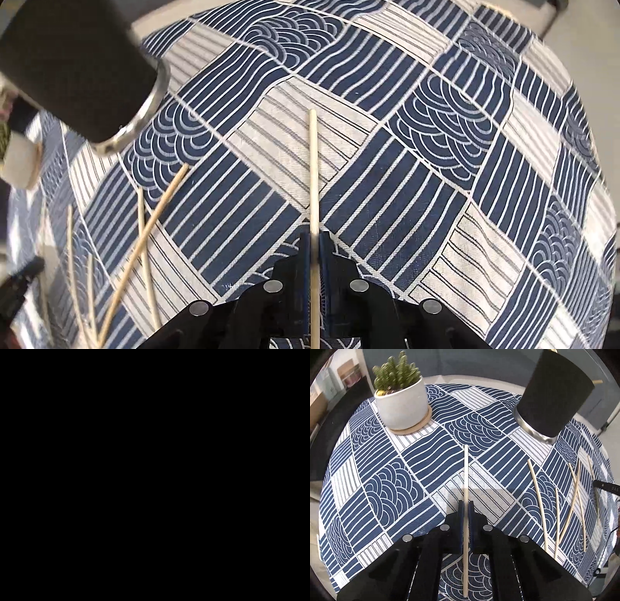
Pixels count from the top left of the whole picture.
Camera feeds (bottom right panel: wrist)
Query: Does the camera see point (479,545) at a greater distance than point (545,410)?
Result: No.
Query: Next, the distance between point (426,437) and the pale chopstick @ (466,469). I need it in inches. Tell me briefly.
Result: Close to 3.0 in.
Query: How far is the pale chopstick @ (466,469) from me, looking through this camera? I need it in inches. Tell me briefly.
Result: Somewhere near 5.8 in.
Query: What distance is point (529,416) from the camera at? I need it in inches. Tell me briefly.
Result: Around 6.8 in.
